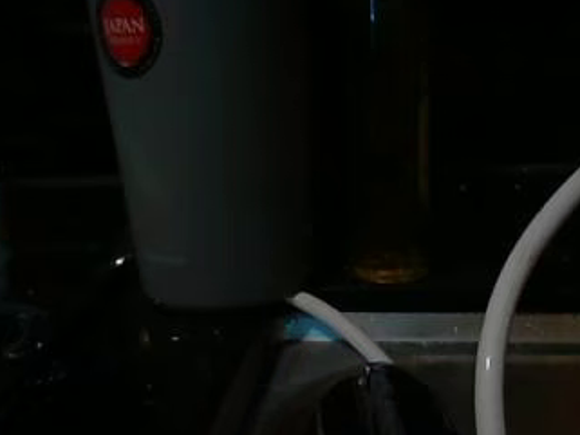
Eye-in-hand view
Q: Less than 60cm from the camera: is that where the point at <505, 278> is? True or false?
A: true
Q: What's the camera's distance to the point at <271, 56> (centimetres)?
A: The camera is separated from the point at <271, 56> by 40.4cm.
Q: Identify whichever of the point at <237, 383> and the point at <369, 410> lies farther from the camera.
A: Measured from the camera, the farther of the point at <237, 383> and the point at <369, 410> is the point at <237, 383>.
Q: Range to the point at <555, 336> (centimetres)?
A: In this image, the depth of the point at <555, 336> is roughly 42.8cm.
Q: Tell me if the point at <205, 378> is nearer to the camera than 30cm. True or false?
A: false
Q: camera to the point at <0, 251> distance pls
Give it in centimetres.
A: The scene depth at the point at <0, 251> is 47.0cm.
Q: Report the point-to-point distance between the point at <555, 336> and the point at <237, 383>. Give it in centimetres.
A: The 3D distance between the point at <555, 336> and the point at <237, 383> comes to 19.5cm.
